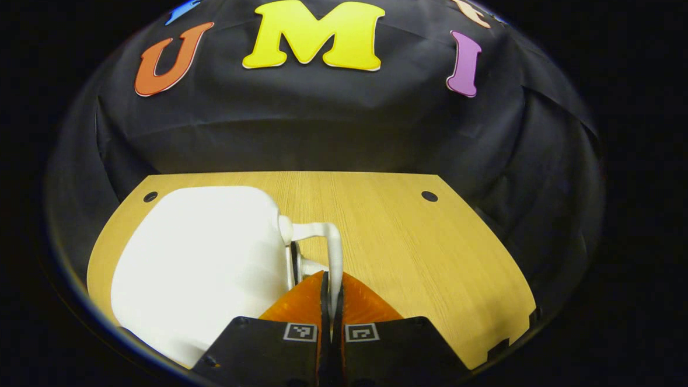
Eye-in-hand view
> Estimate the depth separation of the spot at pixel (352, 133) relative to the wooden table at (407, 246). Answer in centimeters.
approx. 11.1cm
> Distance of the wooden table at (407, 246) relative to the black cloth wall at (325, 118) (centimeters)?
approx. 35.9cm
> Work out how far the black cloth wall at (325, 118) is from the camera's viewpoint. Answer in centimeters.
approx. 39.6cm
